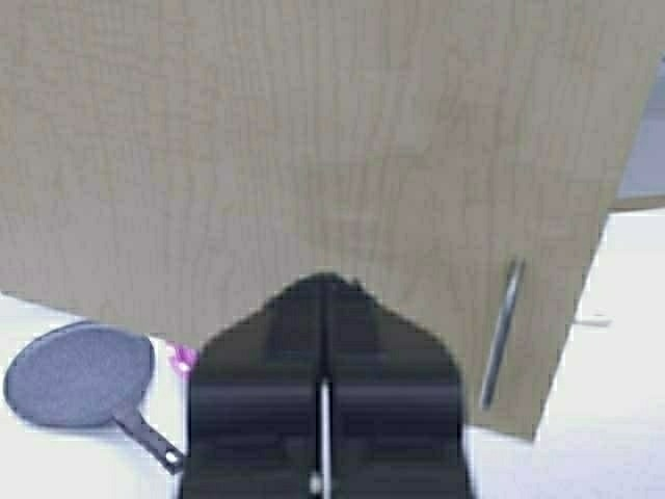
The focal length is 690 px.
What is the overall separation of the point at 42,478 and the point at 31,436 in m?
0.07

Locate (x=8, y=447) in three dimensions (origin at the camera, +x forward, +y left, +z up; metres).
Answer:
(0.805, 0.381, -0.211)

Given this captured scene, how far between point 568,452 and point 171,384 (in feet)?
1.63

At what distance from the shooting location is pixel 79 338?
3.054 ft

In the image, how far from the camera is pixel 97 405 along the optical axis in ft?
2.77

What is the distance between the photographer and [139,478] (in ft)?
2.54

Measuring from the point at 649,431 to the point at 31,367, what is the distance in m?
0.78

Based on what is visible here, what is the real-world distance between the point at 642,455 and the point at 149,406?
59.8 cm

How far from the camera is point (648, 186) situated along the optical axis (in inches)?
25.65

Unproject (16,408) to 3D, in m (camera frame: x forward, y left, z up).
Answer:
(0.843, 0.390, -0.172)

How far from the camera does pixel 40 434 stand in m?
0.82

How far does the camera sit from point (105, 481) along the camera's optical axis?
77.0 centimetres

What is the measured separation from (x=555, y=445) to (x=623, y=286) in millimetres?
354

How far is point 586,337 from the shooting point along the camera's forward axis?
968 mm

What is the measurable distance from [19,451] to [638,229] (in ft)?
3.10

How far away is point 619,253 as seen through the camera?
112.1 cm

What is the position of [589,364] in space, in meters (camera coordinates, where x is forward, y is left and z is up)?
(0.926, -0.344, -0.130)

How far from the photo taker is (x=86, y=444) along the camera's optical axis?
2.653 ft
